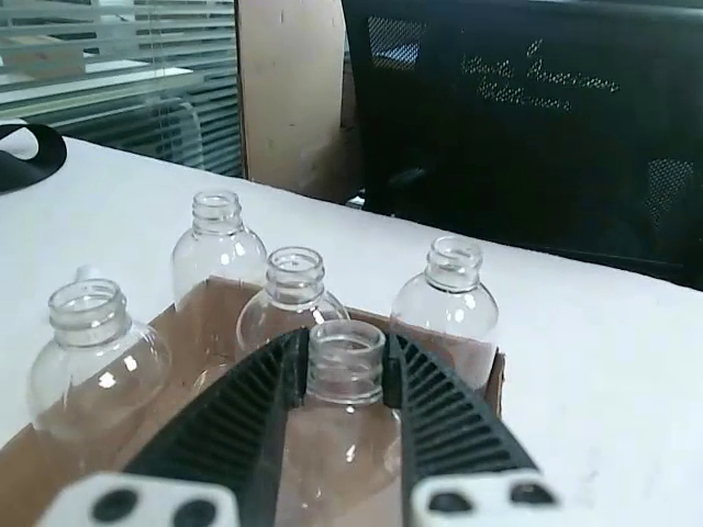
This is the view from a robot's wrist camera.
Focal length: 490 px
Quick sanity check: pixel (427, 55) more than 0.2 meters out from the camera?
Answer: yes
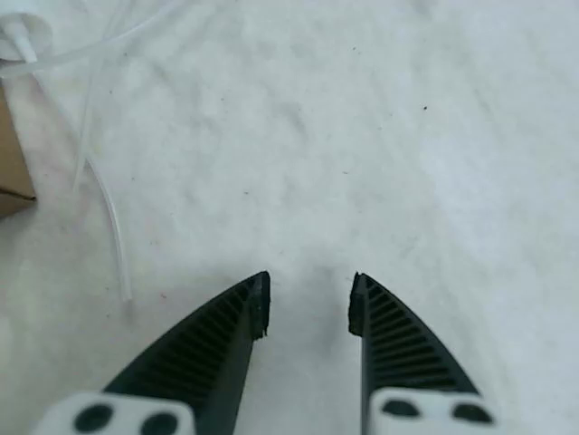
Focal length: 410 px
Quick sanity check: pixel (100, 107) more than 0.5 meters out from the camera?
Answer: no
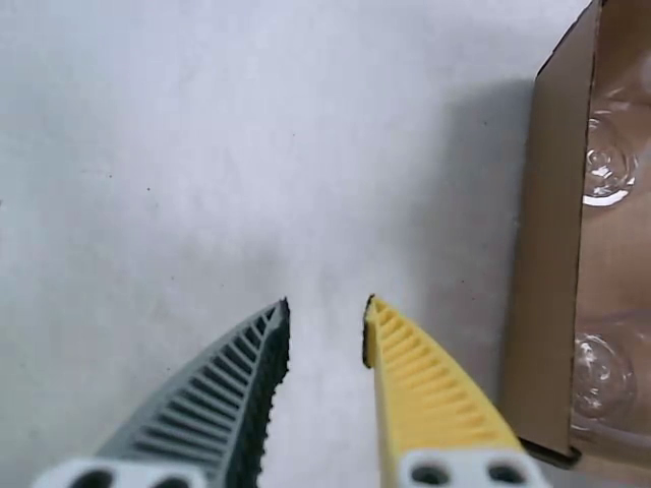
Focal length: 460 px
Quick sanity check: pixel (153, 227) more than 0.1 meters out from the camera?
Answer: yes
